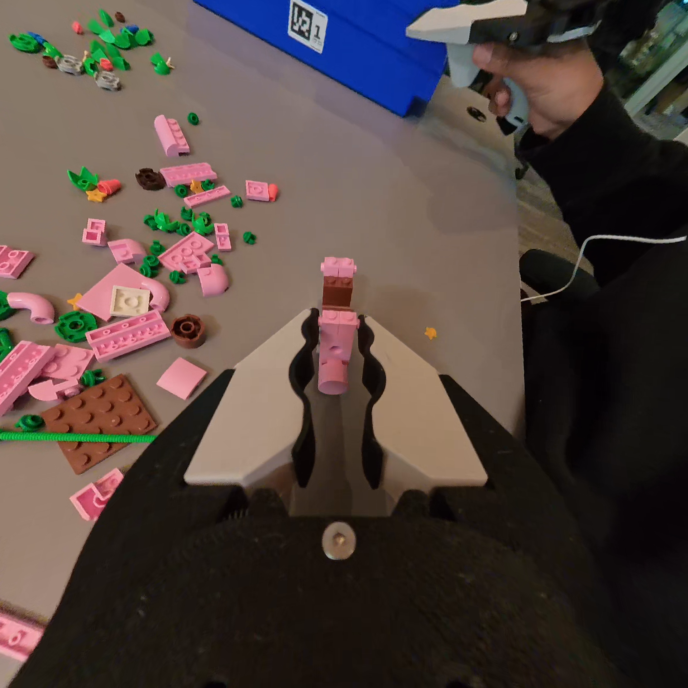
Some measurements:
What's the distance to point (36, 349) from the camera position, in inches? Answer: 5.2 inches.
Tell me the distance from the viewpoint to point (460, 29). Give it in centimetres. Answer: 24.9 centimetres.
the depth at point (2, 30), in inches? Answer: 8.5 inches.
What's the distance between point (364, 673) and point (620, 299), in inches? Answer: 9.8 inches.
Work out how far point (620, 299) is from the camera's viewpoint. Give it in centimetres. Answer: 19.2 centimetres.
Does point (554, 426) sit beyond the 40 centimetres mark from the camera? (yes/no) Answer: No.
